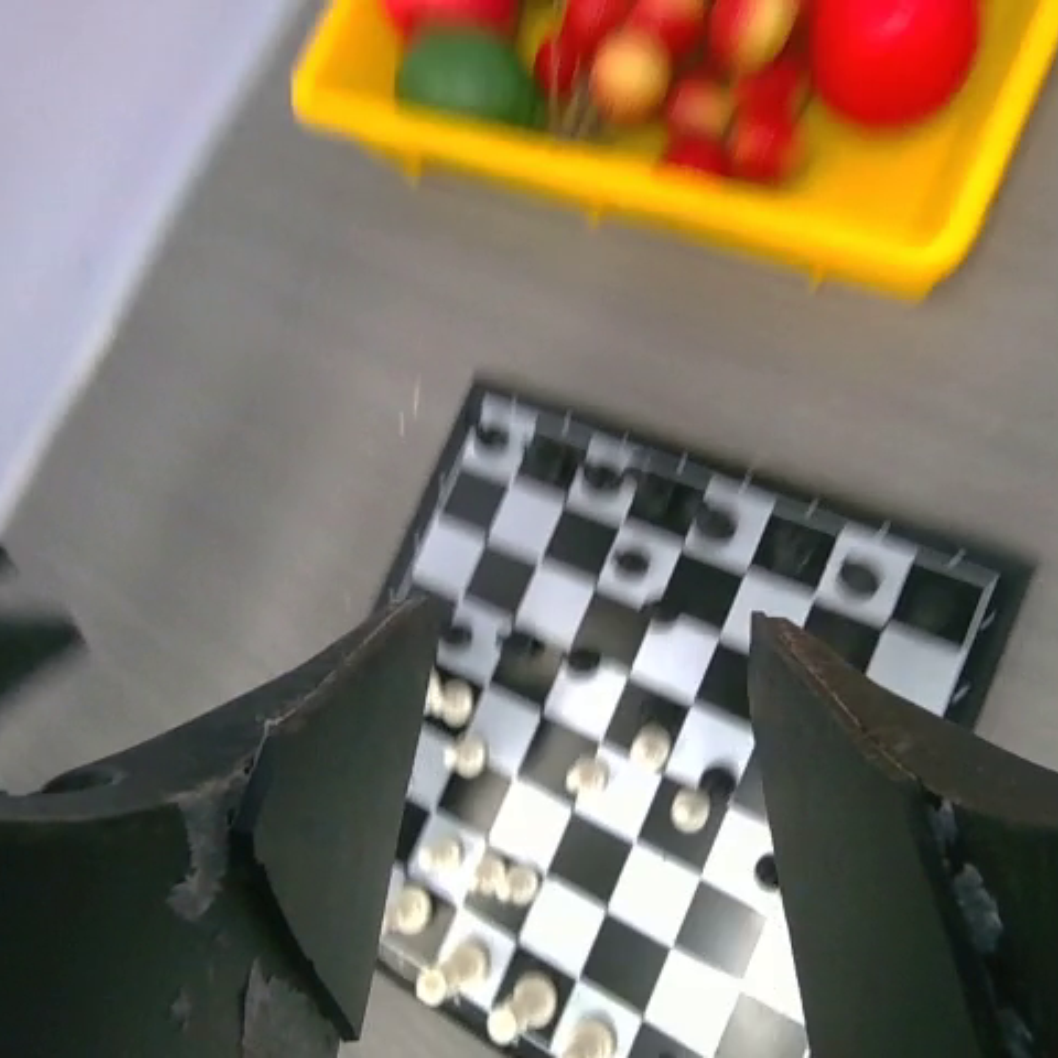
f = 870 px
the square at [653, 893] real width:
3.0 cm.
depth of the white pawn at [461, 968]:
37.9 cm.
